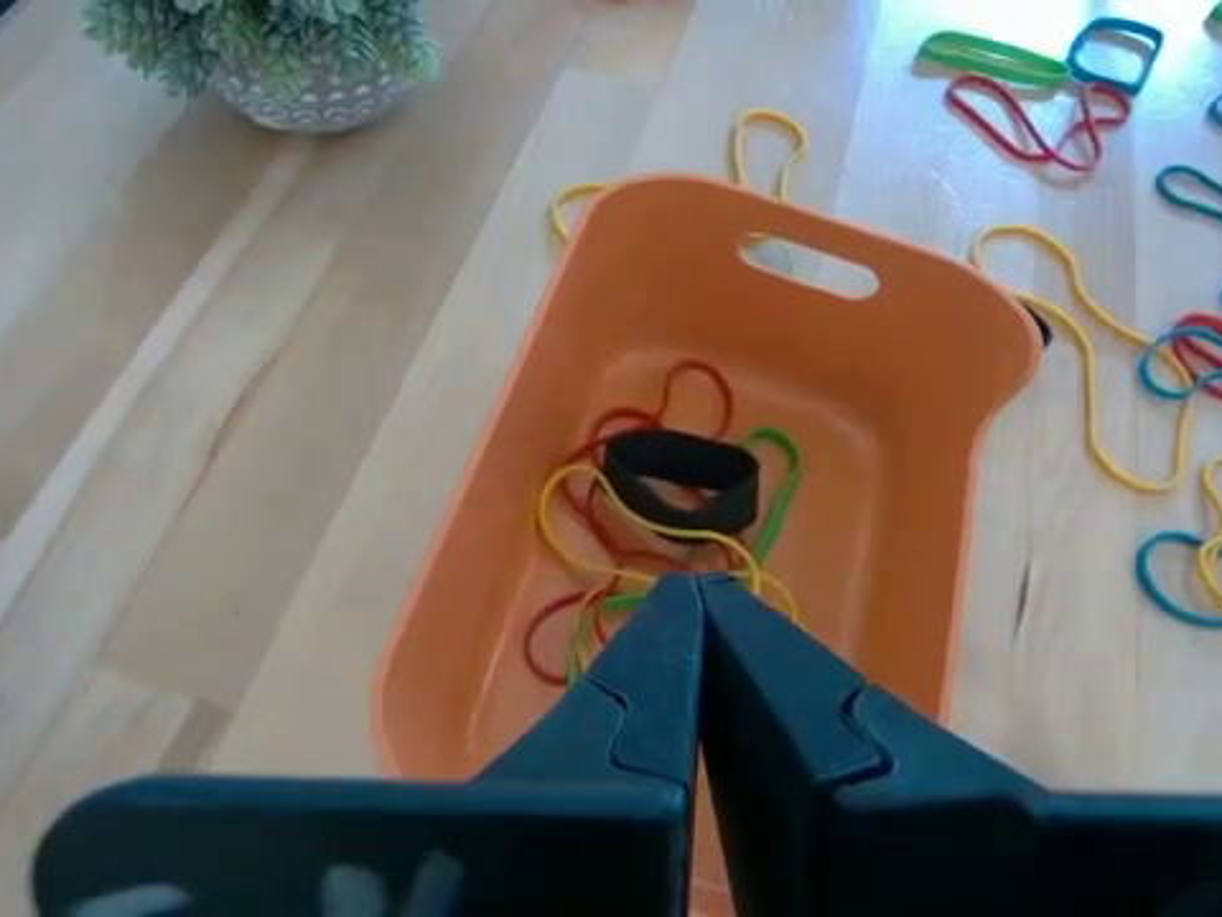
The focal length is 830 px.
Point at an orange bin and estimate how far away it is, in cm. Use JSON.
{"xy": [877, 373], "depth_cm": 29.6}
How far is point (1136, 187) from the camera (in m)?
0.399
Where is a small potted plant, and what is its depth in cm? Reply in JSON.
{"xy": [311, 62], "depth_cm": 28.7}
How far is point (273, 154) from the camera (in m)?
0.347
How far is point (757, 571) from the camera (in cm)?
26.1
